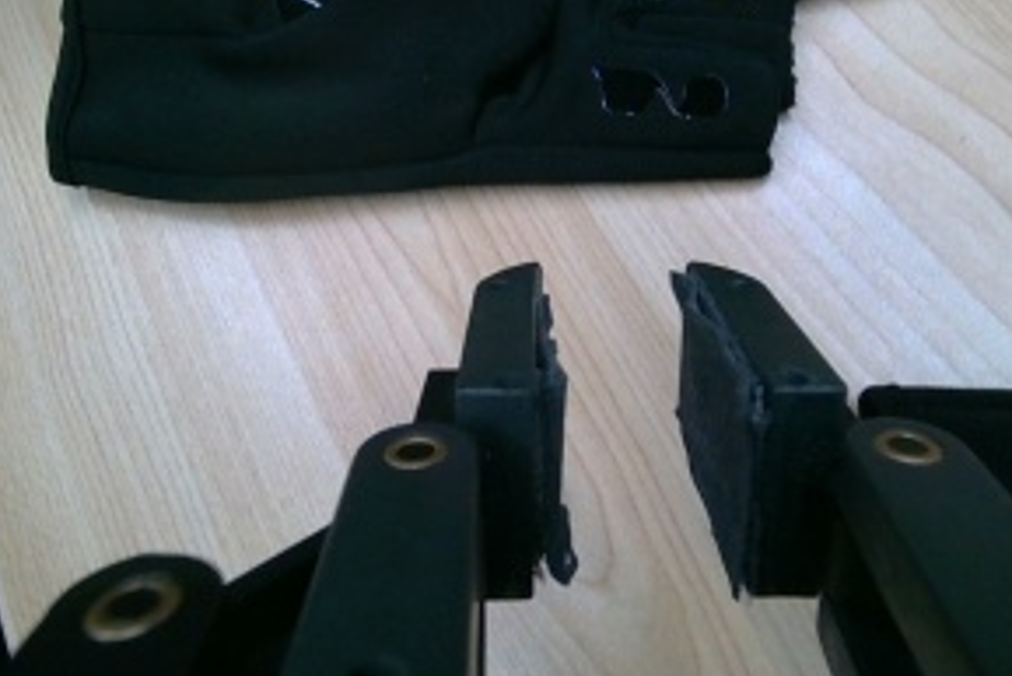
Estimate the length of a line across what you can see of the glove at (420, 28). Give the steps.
True size ≈ 18.1 cm
Endpoints: (66, 45), (790, 12)
Size in pixels = √((790 - 66)² + (45 - 12)²) = 725 px
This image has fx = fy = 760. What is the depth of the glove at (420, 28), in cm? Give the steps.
Distance = focal length · true size / size in pixels = 760 · 18.1 / 725 = 19.0 cm
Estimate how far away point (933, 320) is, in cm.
16.3
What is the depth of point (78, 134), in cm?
18.8
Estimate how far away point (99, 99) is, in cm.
18.9
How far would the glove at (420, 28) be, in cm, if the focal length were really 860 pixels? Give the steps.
Distance = focal length · true size / size in pixels = 860 · 18.1 / 725 = 21.5 cm
